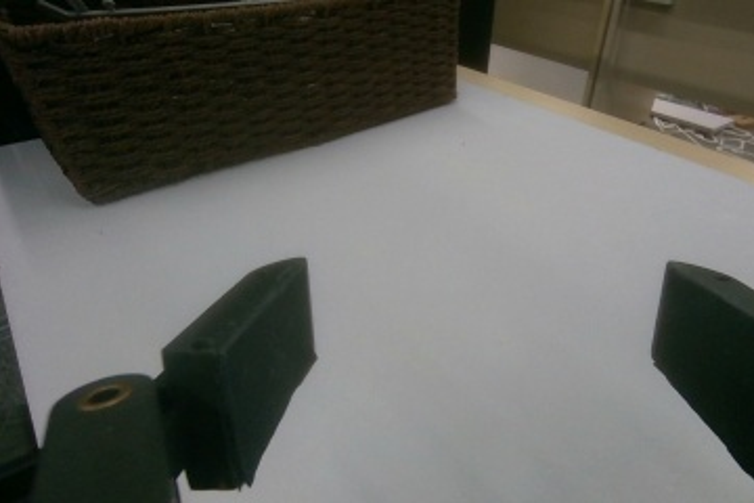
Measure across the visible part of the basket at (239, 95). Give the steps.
True size ≈ 36.7 cm
Edge pixels: (26, 102), (451, 102)
Apparent size = 451 - 26 = 425 px
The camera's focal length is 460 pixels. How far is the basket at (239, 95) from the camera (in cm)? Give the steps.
Distance = focal length * true size / apparent size = 460 * 36.7 / 425 = 39.7 cm
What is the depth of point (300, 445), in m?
0.199
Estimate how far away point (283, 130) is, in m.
0.403
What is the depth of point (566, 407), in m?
0.218
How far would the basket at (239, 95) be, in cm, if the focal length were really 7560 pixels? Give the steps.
Distance = focal length * true size / apparent size = 7560 * 36.7 / 425 = 652.8 cm
